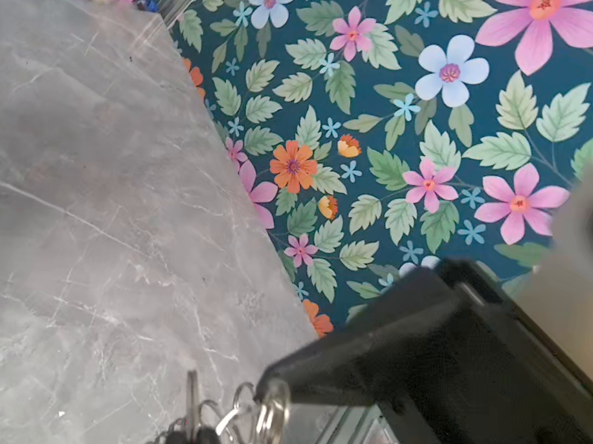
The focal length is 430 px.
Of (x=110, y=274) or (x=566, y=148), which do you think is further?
(x=566, y=148)

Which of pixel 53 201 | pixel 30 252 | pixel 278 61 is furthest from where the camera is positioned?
pixel 278 61

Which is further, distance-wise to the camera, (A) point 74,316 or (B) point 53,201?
(B) point 53,201

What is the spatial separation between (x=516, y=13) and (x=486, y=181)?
0.665 ft

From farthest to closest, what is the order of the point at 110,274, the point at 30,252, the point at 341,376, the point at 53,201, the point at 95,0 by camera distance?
1. the point at 95,0
2. the point at 110,274
3. the point at 53,201
4. the point at 30,252
5. the point at 341,376

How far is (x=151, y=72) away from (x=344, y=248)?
42.7 centimetres

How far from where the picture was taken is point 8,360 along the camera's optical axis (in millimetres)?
340

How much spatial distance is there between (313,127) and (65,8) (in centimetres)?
42.7

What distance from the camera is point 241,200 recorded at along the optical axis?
2.393ft

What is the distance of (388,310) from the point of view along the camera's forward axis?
0.177 meters

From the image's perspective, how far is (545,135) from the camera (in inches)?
25.04

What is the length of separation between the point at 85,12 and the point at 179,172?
26.8 cm

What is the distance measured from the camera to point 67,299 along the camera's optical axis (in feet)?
1.333

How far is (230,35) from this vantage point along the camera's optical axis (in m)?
0.777

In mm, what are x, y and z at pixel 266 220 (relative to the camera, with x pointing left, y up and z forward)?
(65, 3, 834)

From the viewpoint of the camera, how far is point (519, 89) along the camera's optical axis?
634 mm

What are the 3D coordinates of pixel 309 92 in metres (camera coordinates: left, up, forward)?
(-0.015, 0.205, 0.745)

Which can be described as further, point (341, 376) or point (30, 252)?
point (30, 252)

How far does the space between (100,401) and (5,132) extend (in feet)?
0.936

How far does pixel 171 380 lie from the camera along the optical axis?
477 millimetres

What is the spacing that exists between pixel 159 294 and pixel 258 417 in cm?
38.9

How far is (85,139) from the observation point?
1.644 ft

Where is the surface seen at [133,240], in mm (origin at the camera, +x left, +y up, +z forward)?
(203, -22, 504)
